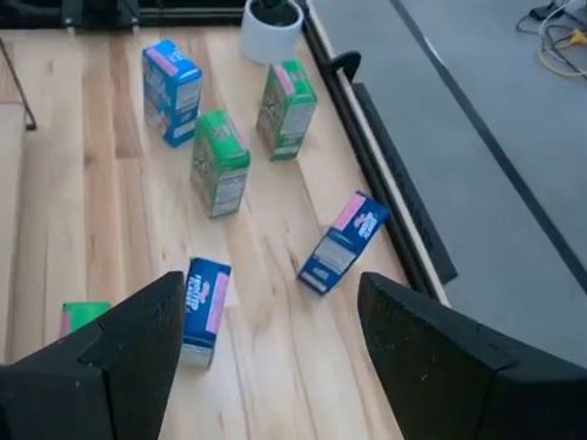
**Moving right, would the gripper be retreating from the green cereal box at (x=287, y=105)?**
no

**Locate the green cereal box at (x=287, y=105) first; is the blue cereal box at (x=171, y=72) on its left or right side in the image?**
left

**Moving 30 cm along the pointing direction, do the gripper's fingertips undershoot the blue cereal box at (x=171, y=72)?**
yes

